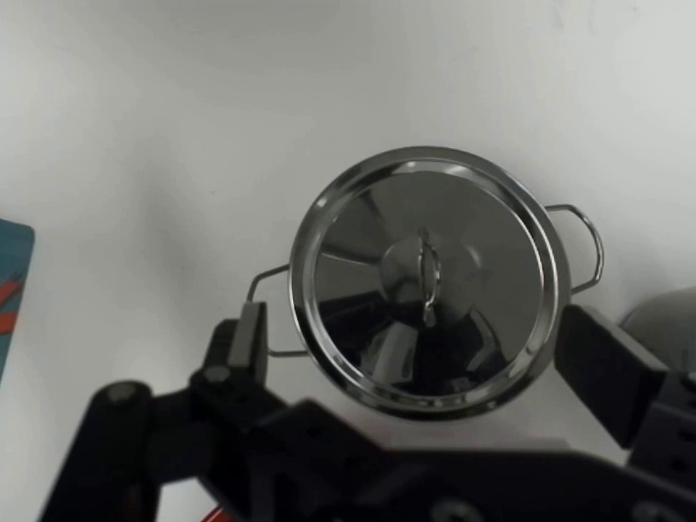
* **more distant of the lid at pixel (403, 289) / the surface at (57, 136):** surface at (57, 136)
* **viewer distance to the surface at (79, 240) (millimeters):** 256
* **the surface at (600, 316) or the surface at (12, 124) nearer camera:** surface at (600, 316)
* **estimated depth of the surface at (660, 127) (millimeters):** 275
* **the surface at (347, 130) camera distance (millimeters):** 269
